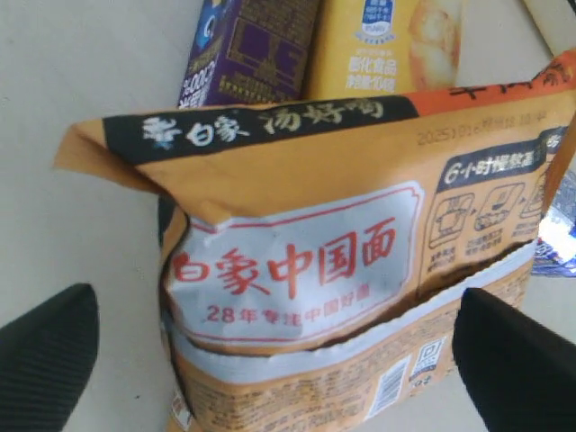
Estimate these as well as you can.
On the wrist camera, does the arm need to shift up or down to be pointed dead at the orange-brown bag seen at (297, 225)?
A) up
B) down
A

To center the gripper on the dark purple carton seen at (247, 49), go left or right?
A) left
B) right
A

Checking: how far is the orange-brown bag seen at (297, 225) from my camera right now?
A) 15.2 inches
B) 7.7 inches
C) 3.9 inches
C

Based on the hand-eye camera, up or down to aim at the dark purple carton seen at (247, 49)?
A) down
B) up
B

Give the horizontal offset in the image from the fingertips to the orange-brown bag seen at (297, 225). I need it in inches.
Right 0.1 inches.

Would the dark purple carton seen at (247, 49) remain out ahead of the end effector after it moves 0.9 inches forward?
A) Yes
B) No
A

